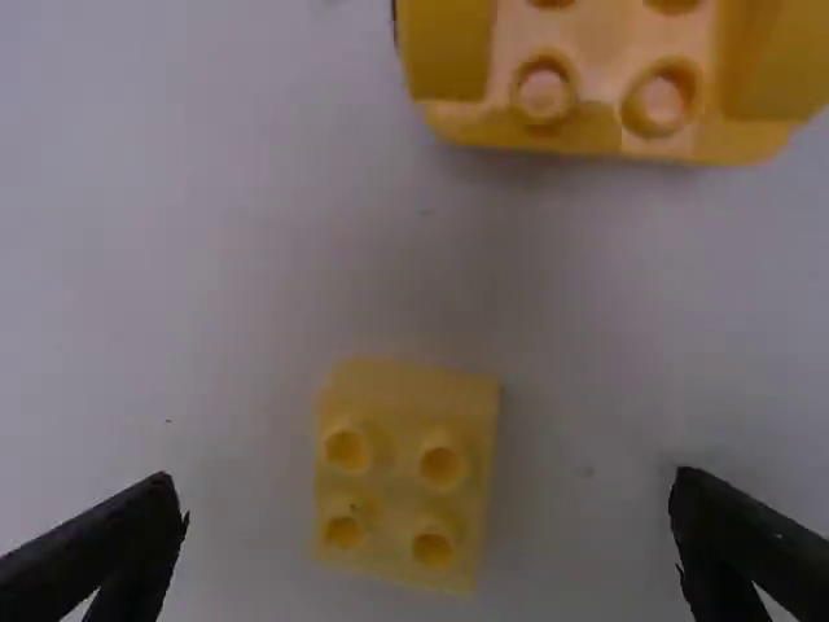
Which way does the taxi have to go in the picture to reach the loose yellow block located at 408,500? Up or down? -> Down
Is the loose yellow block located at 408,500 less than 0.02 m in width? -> No
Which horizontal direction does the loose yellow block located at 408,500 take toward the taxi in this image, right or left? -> Right
